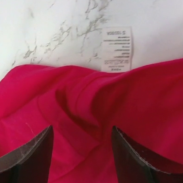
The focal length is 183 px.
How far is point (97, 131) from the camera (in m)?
0.15
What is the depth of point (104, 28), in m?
0.16
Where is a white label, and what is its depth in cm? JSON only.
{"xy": [117, 49], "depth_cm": 15.9}
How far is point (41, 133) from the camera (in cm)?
12.9
